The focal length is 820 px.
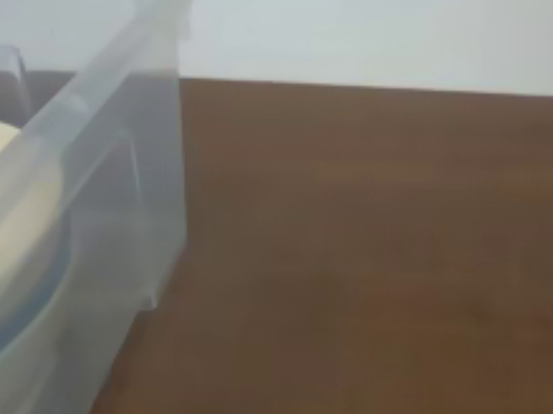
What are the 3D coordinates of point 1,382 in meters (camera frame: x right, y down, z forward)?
(-0.086, 0.057, 0.293)

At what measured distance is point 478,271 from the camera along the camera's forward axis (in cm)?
41.2

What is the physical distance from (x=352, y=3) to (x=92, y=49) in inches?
9.21

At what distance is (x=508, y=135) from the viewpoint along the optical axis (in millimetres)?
540

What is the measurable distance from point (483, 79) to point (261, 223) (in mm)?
231

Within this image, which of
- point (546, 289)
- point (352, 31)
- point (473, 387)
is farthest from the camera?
point (352, 31)

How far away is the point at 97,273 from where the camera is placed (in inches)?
13.92

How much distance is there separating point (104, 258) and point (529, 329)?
0.615 feet

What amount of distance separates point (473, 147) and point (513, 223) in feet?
0.314

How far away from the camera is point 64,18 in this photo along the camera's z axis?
0.425 m

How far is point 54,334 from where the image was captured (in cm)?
32.3

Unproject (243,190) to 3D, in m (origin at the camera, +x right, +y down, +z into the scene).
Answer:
(-0.017, -0.010, 0.502)

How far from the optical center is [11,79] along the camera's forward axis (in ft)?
1.443

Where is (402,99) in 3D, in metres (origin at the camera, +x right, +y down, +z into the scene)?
(0.093, -0.079, 0.600)

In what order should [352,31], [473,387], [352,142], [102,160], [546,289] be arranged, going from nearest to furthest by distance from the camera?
[102,160] < [473,387] < [546,289] < [352,142] < [352,31]

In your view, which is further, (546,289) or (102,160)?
(546,289)

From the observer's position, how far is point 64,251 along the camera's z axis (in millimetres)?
317

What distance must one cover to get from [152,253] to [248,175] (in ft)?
0.408

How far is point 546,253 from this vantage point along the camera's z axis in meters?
0.419

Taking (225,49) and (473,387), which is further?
(225,49)

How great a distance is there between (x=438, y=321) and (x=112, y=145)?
0.542 ft

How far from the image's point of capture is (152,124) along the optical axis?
14.38 inches

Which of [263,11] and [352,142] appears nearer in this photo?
[352,142]
